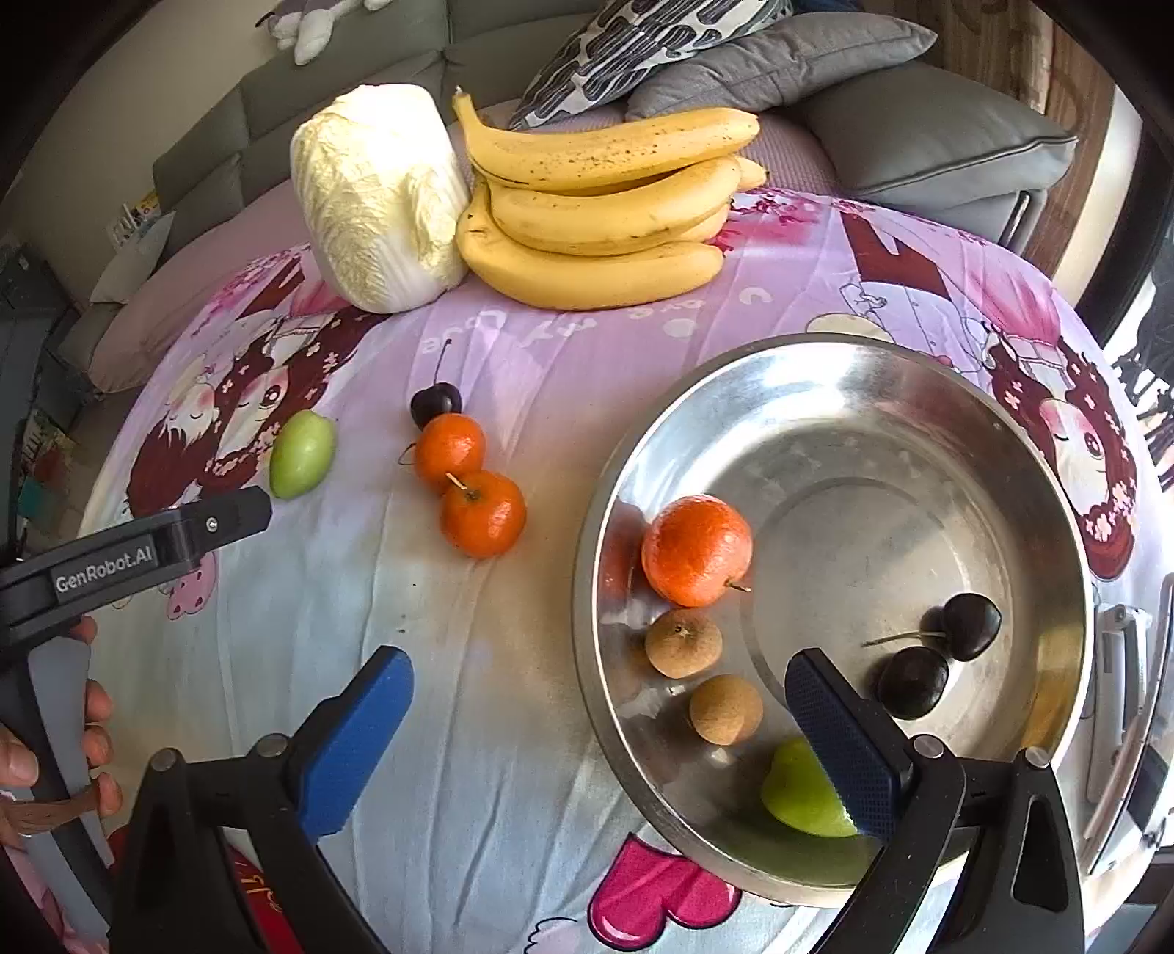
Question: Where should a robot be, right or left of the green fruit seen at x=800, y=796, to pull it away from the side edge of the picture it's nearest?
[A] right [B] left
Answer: [B]

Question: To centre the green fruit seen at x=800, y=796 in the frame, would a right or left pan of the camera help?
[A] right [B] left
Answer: [A]

